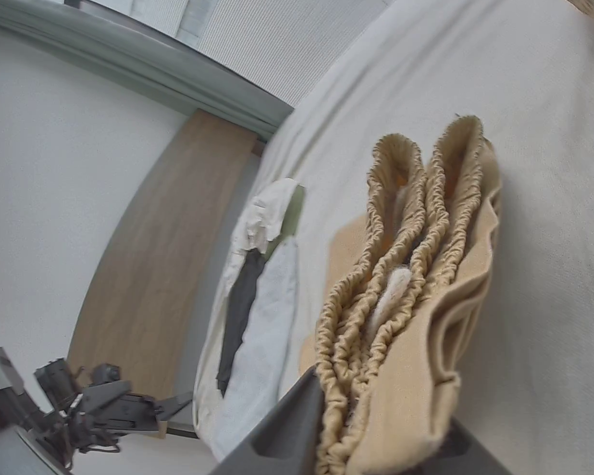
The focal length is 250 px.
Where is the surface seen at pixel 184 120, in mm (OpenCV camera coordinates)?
(-678, -665, 1364)

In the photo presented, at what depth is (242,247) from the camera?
647mm

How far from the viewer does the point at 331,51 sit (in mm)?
1017

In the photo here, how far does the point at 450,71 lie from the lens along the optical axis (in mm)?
245

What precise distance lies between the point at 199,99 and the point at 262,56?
1.326ft

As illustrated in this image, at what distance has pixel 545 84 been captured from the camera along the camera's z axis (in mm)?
122

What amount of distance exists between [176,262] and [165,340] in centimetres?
29.8

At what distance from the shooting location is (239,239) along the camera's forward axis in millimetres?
660

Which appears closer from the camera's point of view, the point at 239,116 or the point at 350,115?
the point at 350,115

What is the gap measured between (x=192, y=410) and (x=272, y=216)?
30.25 inches

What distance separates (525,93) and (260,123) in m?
1.366

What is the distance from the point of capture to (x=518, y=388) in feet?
0.312

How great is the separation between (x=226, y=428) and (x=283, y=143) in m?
0.938

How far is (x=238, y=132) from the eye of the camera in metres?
1.392

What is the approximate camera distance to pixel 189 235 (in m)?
1.051

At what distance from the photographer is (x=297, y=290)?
1.343 ft

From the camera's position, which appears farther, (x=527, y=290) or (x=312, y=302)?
(x=312, y=302)

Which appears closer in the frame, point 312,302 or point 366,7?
point 312,302

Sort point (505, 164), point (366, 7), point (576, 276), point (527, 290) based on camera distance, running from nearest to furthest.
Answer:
point (576, 276)
point (527, 290)
point (505, 164)
point (366, 7)

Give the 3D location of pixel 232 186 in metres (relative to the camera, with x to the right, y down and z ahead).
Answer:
(-0.325, -0.250, 1.243)

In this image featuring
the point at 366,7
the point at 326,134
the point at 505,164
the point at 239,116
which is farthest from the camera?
the point at 239,116

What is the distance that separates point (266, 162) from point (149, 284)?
28.91 inches

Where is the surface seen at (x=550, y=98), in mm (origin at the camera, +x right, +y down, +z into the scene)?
(197, -116, 116)
